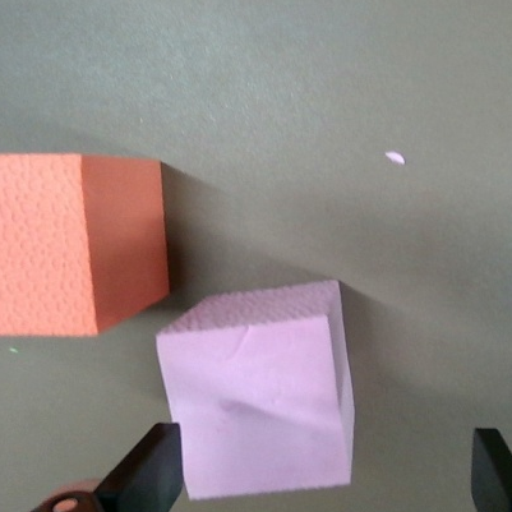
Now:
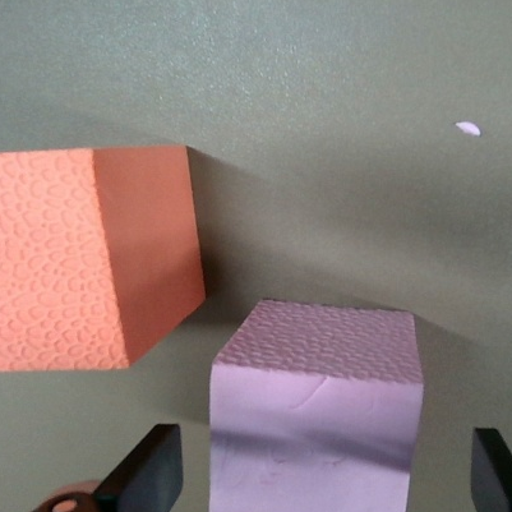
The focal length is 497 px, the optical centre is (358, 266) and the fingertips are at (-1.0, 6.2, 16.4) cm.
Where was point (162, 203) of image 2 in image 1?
[136, 204]
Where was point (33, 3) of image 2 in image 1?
[39, 38]
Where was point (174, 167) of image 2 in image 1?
[148, 176]
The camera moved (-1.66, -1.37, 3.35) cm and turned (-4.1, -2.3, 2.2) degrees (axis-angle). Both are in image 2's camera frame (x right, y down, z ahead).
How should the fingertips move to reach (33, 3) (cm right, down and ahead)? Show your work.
In image 1: (39, 38)
Lens distortion: small, but the parallax is too slight for a reliable depth
Estimated depth ≈ 16.9 cm
Right of the camera ≈ -11.2 cm
Down from the camera ≈ -9.1 cm
From the fingertips = (right, down, depth) − fingertips = (-11.2, -9.1, 16.9) − (-1.0, 6.2, 16.4) = (-10.2, -15.3, 0.5) cm
Would the fingertips close on that exact spot? no
